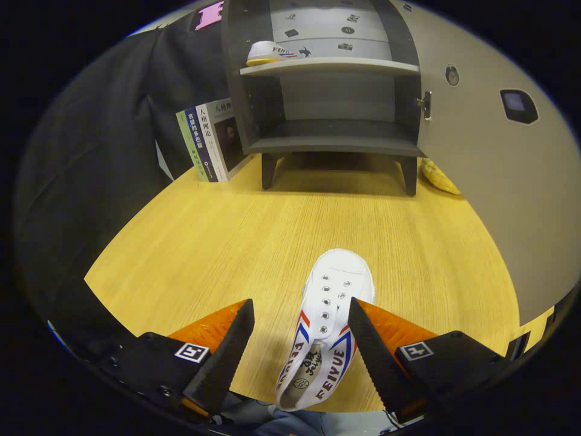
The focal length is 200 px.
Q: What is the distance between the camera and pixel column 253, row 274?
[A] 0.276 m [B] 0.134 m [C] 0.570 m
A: A
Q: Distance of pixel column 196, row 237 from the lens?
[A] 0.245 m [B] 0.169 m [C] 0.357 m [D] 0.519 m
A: C
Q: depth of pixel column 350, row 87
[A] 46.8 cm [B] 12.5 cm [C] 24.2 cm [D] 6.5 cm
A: A
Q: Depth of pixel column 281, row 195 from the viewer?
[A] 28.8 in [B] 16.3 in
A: B
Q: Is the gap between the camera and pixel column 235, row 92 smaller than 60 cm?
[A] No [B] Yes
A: B
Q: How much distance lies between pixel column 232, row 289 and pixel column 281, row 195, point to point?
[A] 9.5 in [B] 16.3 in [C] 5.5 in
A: A
